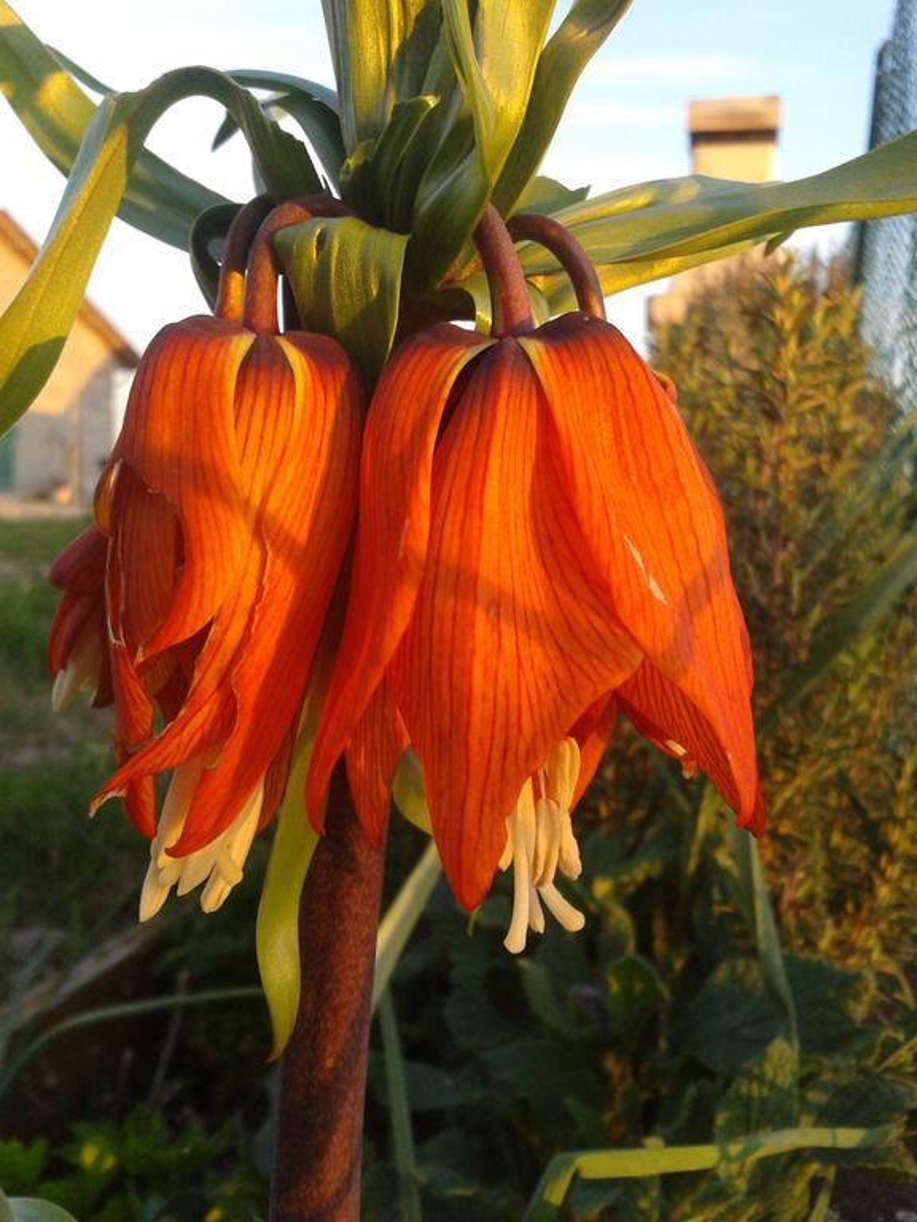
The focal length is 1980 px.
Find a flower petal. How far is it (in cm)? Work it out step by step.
Pixel: (499, 618)
Endpoints: (470, 904), (513, 341)
Size in pixels = sqrt((513 - 470)^2 + (904 - 341)^2) = 565 px
Real size: about 5.4 cm
Depth = focal length * real size / size in pixels = 1980 * 5.4 / 565 = 18.9 cm
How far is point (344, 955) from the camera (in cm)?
21.2
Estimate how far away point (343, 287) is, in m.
0.20
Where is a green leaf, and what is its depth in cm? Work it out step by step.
Pixel: (287, 896)
Endpoints: (271, 1058), (309, 702)
Size in pixels = sqrt((309 - 271)^2 + (1058 - 702)^2) = 358 px
Real size: about 3.6 cm
Depth = focal length * real size / size in pixels = 1980 * 3.6 / 358 = 19.9 cm
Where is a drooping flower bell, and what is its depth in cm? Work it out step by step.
Pixel: (537, 591)
Endpoints: (505, 234), (537, 928)
Size in pixels = sqrt((537 - 505)^2 + (928 - 234)^2) = 695 px
Real size: about 6.6 cm
Depth = focal length * real size / size in pixels = 1980 * 6.6 / 695 = 18.8 cm
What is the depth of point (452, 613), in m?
0.19
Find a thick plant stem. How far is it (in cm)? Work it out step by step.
Pixel: (328, 1027)
Endpoints: (312, 1221), (341, 769)
Size in pixels = sqrt((341 - 312)^2 + (1221 - 769)^2) = 453 px
Real size: about 4.9 cm
Depth = focal length * real size / size in pixels = 1980 * 4.9 / 453 = 21.4 cm
